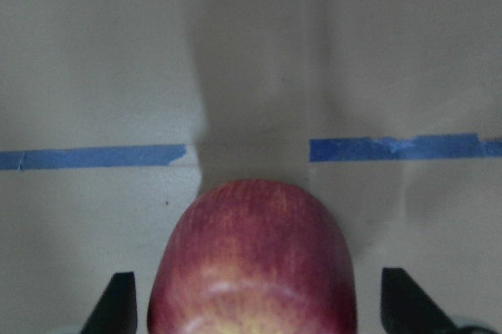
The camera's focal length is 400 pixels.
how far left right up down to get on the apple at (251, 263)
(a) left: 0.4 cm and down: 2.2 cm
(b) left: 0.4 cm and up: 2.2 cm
b
